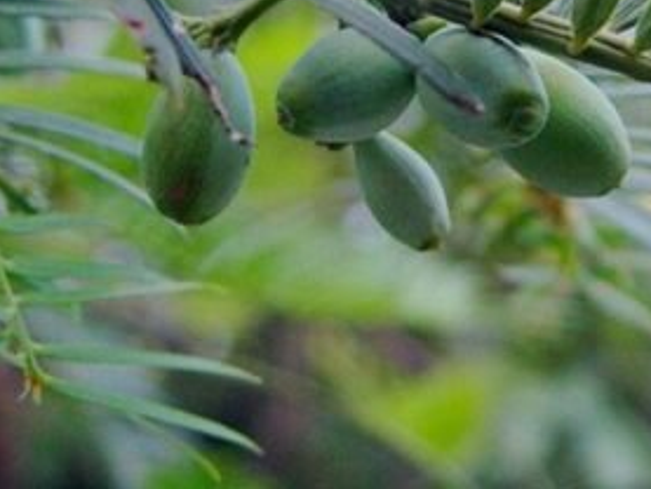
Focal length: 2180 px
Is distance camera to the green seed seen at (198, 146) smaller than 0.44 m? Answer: Yes
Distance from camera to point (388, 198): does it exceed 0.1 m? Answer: Yes
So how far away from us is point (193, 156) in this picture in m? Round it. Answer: About 0.25 m
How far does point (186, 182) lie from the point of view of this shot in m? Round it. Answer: About 0.25 m
